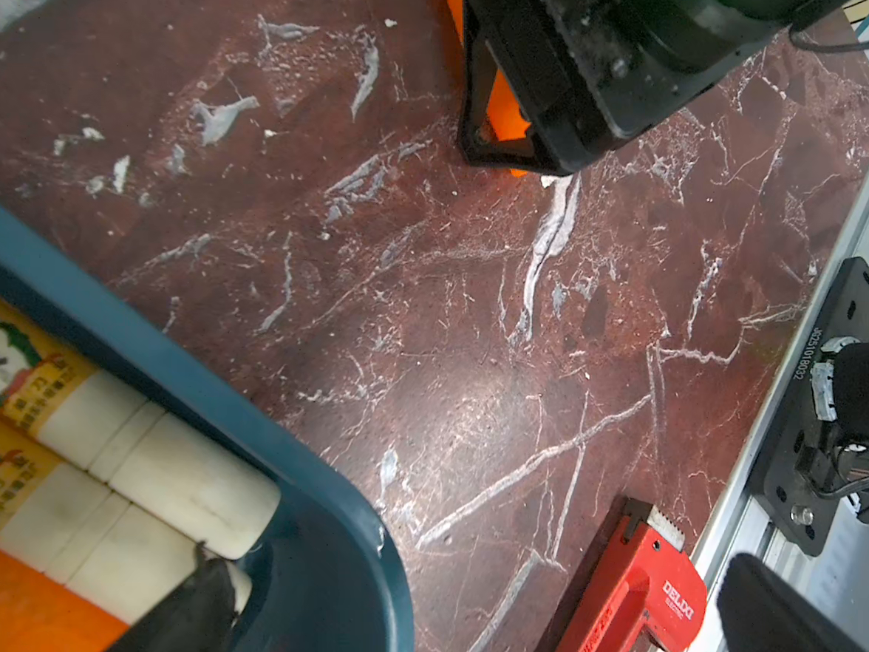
- end effector to the dark teal storage box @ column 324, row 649 axial (metres): 0.023
- left or right from the fingertips to the dark teal storage box: left
- EE vertical move in image to aim at the dark teal storage box: down
